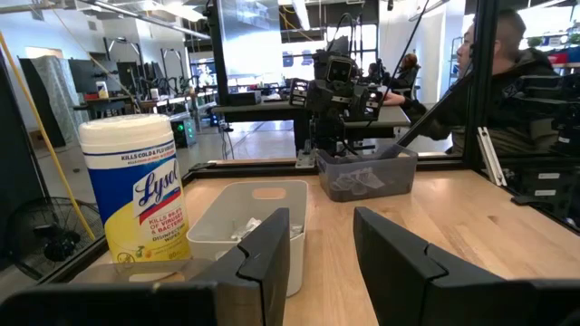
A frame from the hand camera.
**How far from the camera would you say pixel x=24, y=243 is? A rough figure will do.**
around 69 inches

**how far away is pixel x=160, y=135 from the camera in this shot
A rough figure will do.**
around 14 inches

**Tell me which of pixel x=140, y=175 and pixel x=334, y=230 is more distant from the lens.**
pixel x=334, y=230

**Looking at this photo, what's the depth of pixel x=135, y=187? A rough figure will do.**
around 14 inches

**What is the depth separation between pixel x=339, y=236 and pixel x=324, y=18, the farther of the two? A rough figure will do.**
around 161 inches

